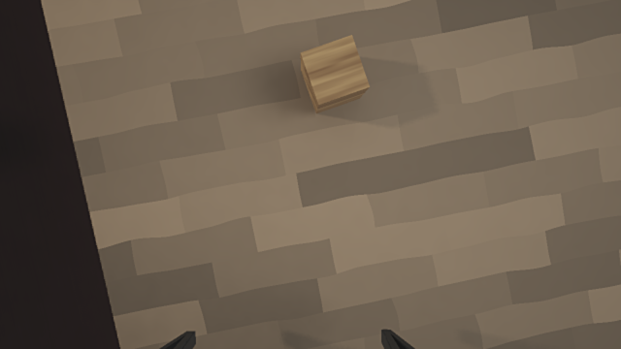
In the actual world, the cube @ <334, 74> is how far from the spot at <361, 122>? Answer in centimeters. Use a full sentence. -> distance from the cube @ <334, 74> to the spot at <361, 122> is roughly 4.1 centimeters
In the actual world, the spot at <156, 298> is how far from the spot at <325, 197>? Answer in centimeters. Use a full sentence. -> distance from the spot at <156, 298> to the spot at <325, 197> is roughly 12.2 centimeters
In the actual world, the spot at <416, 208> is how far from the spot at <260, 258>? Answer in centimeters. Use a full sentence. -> distance from the spot at <416, 208> to the spot at <260, 258> is roughly 10.3 centimeters
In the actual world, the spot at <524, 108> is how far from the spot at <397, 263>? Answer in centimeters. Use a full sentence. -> distance from the spot at <524, 108> to the spot at <397, 263> is roughly 12.6 centimeters
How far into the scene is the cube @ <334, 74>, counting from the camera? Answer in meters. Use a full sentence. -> The cube @ <334, 74> has a depth from the camera of 0.158 meters.
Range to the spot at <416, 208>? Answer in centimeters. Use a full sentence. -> The range from the camera to the spot at <416, 208> is 19.1 centimeters.
